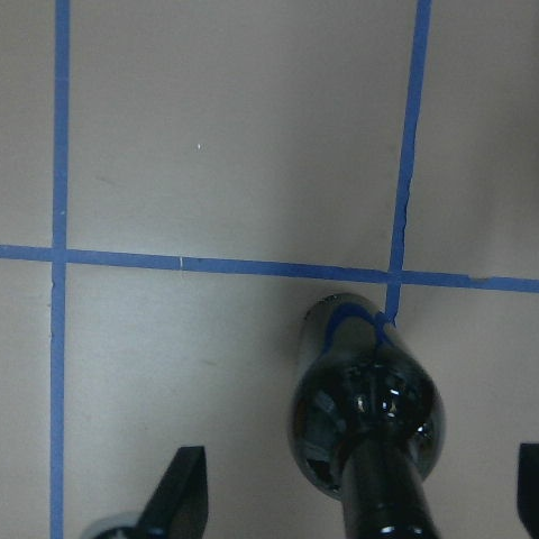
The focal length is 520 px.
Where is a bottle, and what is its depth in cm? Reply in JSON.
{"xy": [366, 426], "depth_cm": 20.5}
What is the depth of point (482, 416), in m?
0.396
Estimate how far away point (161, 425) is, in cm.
39.1
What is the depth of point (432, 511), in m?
0.407
